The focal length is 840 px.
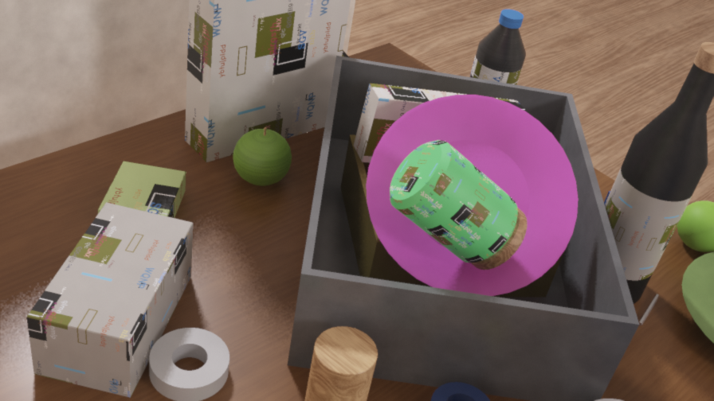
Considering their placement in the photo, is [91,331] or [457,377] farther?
[457,377]

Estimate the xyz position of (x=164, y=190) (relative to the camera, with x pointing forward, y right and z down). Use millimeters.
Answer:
(923, -213, -11)

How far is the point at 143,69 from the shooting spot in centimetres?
115.2

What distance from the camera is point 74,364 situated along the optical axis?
0.72m

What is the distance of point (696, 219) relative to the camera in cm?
100.2

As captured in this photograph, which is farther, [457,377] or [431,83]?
[431,83]

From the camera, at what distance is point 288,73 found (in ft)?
3.36

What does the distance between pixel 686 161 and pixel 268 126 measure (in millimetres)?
498

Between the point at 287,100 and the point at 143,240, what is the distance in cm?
32.9

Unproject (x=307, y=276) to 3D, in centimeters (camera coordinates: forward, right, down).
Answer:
(72.1, -4.2, 6.6)

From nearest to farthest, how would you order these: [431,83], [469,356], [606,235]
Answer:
1. [469,356]
2. [606,235]
3. [431,83]

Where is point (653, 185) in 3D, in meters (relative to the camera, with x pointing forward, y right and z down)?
(0.833, 0.295, -0.015)

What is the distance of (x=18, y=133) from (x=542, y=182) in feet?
2.16

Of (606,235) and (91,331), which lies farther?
(606,235)

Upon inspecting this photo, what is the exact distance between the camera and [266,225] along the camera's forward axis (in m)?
0.95

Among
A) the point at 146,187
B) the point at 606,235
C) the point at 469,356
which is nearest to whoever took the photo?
the point at 469,356

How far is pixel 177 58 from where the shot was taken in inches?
46.60

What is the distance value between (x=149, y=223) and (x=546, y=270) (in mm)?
390

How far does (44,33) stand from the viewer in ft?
3.32

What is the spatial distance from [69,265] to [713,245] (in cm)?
73.0

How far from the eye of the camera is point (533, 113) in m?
1.06

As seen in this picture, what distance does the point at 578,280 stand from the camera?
2.917 ft

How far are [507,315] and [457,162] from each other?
0.466 ft
